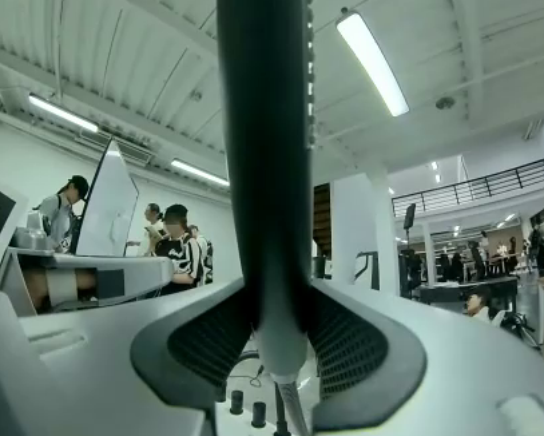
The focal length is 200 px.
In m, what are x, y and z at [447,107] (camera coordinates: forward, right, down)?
(1.302, 1.635, -0.964)

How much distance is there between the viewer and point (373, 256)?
2921 millimetres

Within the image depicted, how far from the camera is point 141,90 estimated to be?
187.9 cm

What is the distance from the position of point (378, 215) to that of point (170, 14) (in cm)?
319.8

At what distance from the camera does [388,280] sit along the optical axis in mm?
2333

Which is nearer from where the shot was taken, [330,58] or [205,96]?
[330,58]

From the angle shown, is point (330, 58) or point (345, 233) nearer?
point (330, 58)

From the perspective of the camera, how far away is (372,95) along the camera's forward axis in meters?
1.764

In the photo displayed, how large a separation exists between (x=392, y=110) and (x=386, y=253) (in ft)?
5.768

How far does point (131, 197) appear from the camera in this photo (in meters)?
1.749

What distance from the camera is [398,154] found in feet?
8.091

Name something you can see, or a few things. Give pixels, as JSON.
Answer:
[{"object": "handle", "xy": [263, 114]}, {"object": "grip", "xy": [266, 317]}]

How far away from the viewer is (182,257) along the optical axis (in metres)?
1.481

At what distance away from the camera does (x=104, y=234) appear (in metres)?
1.185

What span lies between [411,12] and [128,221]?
3140mm

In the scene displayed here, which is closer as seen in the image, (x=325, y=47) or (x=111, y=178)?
(x=111, y=178)

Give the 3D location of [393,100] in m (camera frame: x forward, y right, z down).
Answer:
(1.448, 1.115, -1.036)

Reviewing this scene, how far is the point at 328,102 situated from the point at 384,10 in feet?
3.686
